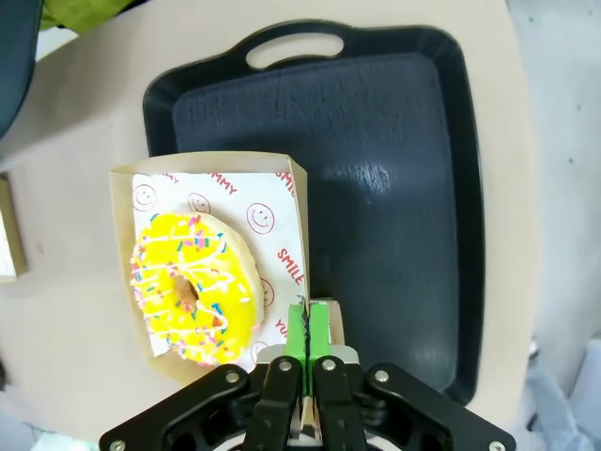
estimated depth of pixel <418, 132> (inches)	11
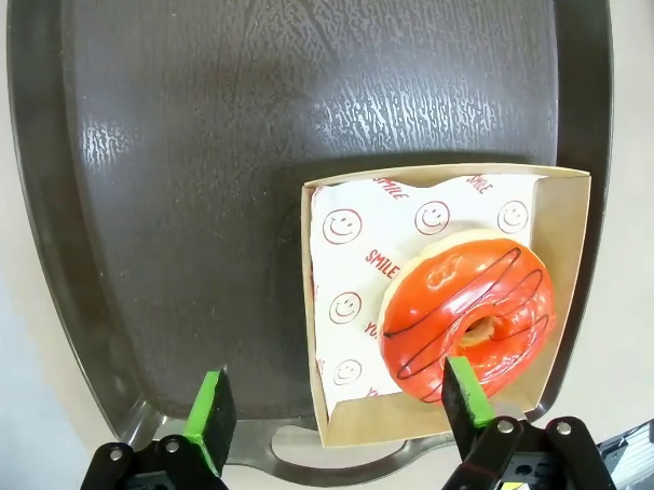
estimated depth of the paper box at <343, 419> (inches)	8
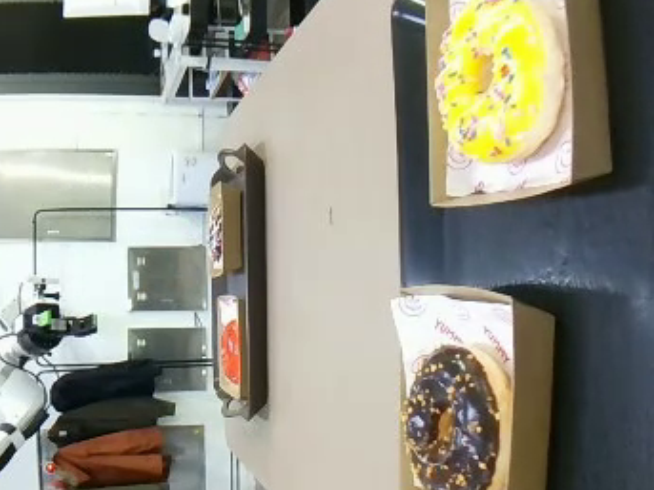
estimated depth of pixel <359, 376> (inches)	24
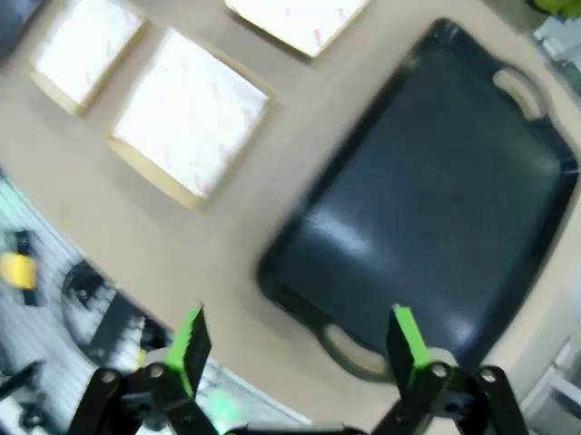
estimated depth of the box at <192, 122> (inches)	13
